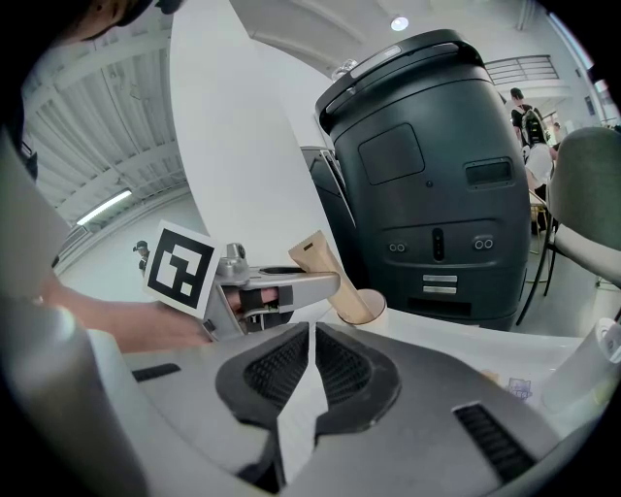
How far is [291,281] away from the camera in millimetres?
136

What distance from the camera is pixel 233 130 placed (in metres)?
0.206

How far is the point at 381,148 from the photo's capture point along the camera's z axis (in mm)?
310

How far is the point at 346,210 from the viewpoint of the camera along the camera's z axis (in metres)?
0.805

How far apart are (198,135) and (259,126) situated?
12.0 centimetres

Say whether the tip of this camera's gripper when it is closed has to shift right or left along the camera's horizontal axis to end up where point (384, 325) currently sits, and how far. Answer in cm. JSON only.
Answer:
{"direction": "right", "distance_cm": 11.6}

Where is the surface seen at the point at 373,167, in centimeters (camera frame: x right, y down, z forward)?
(16.3, -22.5, 35.2)

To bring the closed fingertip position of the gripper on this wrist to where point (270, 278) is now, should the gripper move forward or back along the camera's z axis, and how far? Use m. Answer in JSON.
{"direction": "forward", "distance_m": 0.029}

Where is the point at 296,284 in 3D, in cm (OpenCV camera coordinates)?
(-1.6, 3.3, 13.7)

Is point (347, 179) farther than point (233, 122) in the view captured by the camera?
Yes

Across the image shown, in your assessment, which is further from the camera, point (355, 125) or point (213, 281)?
point (355, 125)

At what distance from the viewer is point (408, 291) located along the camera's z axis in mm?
429

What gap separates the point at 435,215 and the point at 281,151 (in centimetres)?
38.3

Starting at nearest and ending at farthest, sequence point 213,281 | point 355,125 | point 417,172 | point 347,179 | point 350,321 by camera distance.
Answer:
point 213,281, point 350,321, point 417,172, point 355,125, point 347,179

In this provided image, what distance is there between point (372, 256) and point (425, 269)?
181 millimetres

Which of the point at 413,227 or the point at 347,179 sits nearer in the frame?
the point at 413,227

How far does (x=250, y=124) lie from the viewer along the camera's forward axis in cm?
22.4

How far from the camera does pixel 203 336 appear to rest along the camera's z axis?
10.4cm

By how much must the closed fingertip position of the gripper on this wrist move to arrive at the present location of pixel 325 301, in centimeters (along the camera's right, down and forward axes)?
(3.7, 7.0, 23.5)

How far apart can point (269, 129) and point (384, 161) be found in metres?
0.285

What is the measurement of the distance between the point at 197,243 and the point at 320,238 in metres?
0.122

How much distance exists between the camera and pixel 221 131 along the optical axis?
19.4cm

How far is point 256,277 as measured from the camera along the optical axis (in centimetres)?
13.6

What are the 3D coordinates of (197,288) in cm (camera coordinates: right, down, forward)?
(-8.7, 2.9, 9.2)

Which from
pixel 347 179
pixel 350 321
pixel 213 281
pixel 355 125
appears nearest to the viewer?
pixel 213 281

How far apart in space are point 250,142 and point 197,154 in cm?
10.0

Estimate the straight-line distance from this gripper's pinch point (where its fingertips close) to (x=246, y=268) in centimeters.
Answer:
8.0
